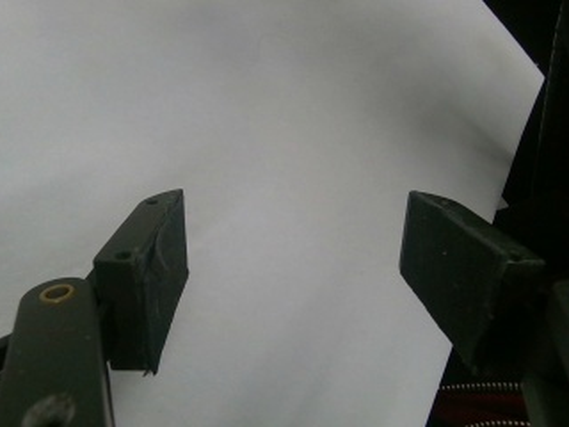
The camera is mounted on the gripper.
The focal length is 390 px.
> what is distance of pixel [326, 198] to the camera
8.3 inches.
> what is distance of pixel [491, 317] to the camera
3.1 inches.
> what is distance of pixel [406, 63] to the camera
12.6 inches.
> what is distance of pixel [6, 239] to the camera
4.8 inches.
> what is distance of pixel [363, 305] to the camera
7.8 inches.
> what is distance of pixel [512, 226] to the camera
11.6 inches.
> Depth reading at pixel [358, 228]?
8.5 inches.
